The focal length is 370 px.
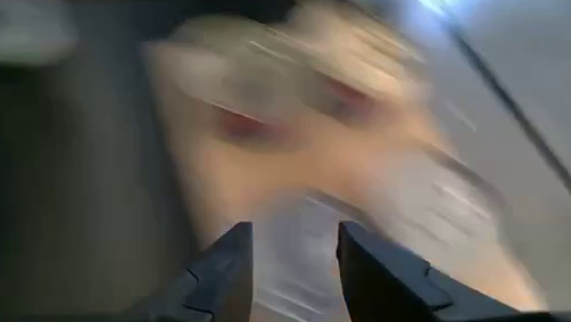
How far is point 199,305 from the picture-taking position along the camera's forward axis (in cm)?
6.0

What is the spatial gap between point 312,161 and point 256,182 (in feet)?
0.149

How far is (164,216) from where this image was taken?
0.274 meters

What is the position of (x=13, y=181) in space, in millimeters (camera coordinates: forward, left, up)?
(264, 205, -15)

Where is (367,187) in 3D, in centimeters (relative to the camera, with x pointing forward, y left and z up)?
(26.7, -5.8, -1.9)

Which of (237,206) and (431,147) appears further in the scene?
(431,147)

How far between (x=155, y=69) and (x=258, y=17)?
0.421 feet

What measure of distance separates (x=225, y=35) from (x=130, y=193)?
0.162 m

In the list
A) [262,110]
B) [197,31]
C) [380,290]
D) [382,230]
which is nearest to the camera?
[380,290]

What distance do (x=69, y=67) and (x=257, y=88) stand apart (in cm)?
17.8

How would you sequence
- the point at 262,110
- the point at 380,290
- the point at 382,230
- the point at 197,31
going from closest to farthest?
the point at 380,290, the point at 382,230, the point at 262,110, the point at 197,31

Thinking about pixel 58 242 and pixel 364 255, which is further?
pixel 58 242

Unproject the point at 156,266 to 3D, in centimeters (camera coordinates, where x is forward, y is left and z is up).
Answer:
(25.5, 9.2, -7.5)

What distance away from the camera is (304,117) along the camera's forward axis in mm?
289

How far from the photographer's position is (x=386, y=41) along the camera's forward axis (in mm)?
351

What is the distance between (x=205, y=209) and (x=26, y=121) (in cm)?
18.0

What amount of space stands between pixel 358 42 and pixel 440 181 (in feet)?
0.514

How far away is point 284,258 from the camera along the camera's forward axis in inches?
9.10

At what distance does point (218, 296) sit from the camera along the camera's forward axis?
0.063m

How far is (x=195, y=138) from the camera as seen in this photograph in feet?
0.859

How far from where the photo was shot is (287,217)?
9.64 inches

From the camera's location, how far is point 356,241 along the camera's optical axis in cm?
8.9

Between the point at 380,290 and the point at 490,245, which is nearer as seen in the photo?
the point at 380,290
